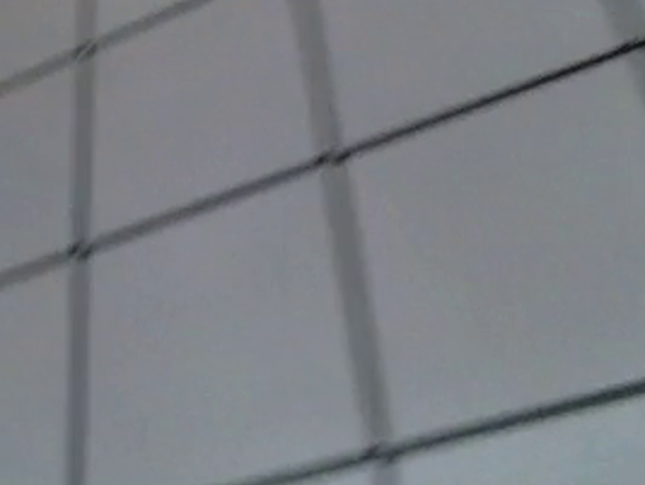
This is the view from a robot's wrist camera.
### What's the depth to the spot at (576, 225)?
The range from the camera to the spot at (576, 225) is 0.269 metres.

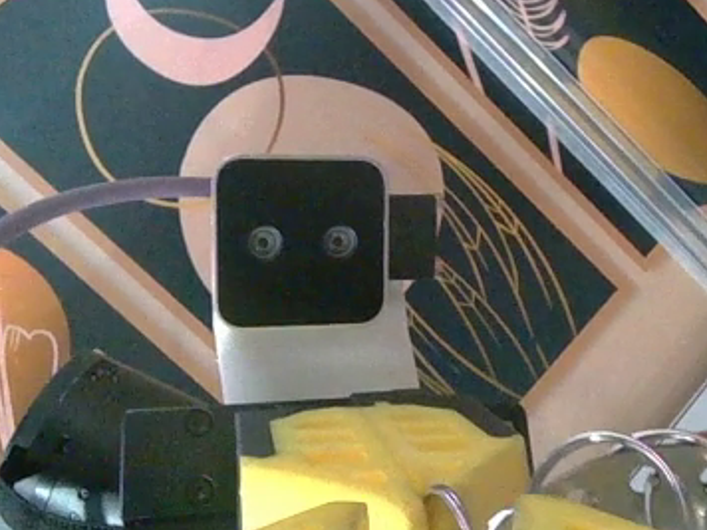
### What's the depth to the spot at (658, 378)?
The range from the camera to the spot at (658, 378) is 0.798 metres.

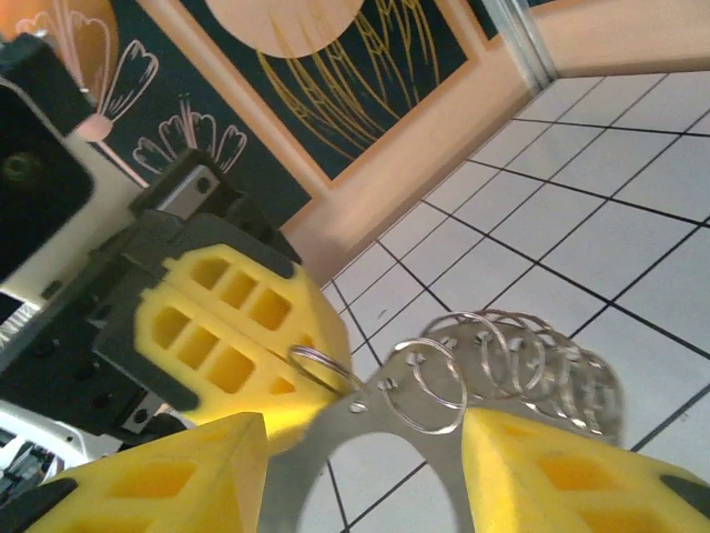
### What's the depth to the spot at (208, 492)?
The range from the camera to the spot at (208, 492) is 0.062 metres.

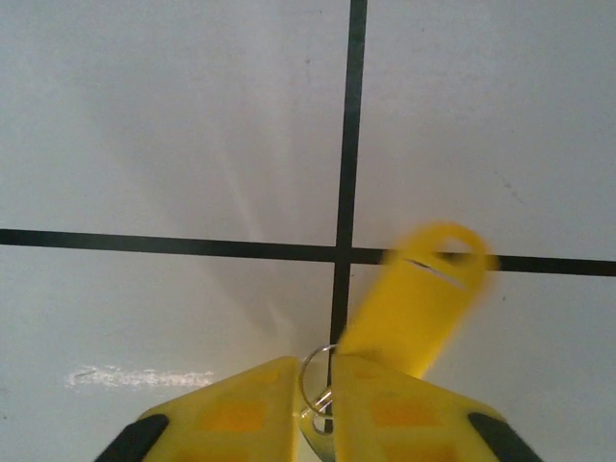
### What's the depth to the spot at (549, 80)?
The range from the camera to the spot at (549, 80) is 0.090 metres.

